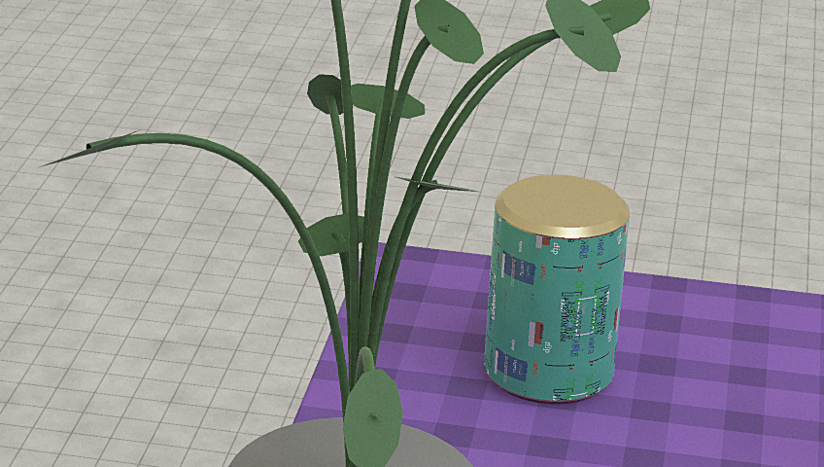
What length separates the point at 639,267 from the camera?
3.32 m

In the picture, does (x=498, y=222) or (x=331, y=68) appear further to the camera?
(x=331, y=68)

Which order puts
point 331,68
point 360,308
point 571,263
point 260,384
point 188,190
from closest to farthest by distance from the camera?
point 360,308
point 571,263
point 260,384
point 188,190
point 331,68

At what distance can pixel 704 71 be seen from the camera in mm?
3985

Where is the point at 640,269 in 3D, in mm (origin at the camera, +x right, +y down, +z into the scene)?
(329, 51, 3314)

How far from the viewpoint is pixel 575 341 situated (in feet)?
4.14

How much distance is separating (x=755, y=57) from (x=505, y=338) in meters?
2.86

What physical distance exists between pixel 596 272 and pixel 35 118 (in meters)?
2.54

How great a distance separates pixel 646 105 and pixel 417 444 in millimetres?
2837

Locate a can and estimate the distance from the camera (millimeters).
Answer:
(555, 288), 1246 millimeters

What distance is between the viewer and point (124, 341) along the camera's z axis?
306.1 cm

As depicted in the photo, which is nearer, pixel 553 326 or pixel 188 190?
pixel 553 326

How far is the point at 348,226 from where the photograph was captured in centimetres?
98.6

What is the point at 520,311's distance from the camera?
4.132 feet

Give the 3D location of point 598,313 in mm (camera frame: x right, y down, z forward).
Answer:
(102, 44, 1260)

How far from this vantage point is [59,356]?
301.7 centimetres

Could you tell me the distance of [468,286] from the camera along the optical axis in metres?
1.40

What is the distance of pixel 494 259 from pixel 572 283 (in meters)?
0.05
